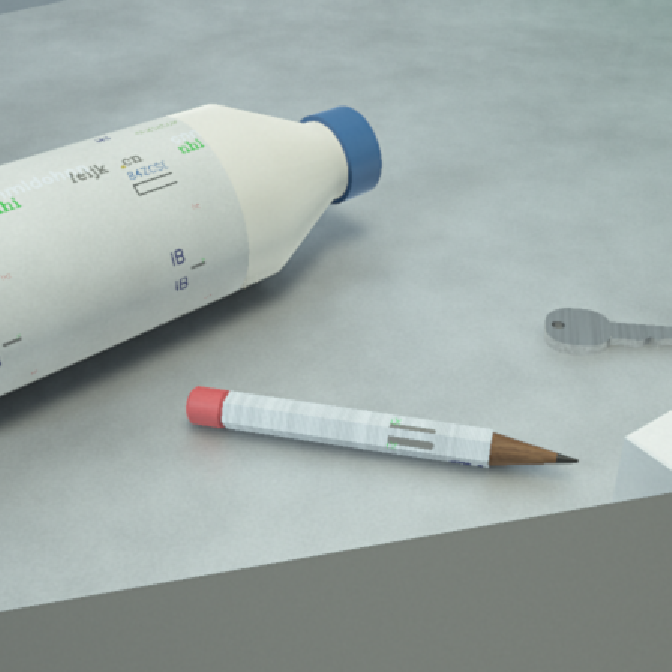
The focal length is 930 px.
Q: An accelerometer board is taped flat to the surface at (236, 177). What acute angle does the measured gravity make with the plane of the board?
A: 39°.
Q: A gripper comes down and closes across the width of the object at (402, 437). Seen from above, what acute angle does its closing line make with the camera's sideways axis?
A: 73°.
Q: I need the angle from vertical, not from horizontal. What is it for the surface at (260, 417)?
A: 30°.
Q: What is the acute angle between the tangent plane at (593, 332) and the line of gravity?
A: 90°.
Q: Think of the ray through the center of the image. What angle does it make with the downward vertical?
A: 55°.
